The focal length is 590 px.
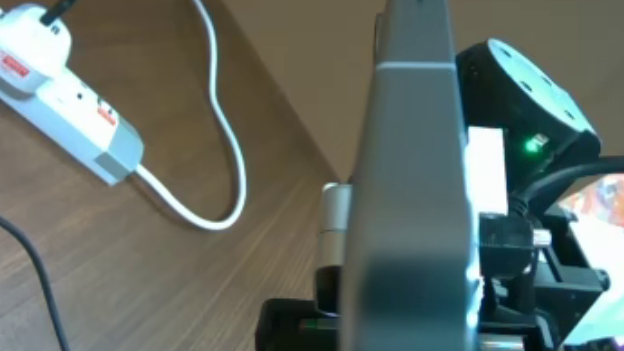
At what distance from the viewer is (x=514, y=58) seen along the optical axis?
0.812ft

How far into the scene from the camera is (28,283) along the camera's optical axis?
0.419 m

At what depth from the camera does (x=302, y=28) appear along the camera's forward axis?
951mm

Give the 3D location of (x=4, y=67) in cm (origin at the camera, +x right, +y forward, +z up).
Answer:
(-21.1, 44.4, 7.6)

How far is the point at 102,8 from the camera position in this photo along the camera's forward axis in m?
0.657

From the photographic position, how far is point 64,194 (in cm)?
48.4

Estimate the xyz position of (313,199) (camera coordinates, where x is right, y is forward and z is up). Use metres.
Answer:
(0.006, 0.880, -0.035)

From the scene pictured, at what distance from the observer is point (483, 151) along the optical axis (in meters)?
0.165

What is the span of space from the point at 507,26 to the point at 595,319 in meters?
0.674

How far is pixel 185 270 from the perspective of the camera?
55.8cm

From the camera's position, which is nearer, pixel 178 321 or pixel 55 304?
pixel 55 304

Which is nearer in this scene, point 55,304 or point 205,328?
point 55,304

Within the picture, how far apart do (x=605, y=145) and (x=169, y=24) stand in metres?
0.685

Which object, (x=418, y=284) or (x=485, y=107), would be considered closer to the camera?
(x=418, y=284)

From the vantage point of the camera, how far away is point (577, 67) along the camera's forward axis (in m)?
0.869

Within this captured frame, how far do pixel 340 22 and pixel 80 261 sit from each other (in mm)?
600

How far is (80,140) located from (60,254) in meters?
0.098

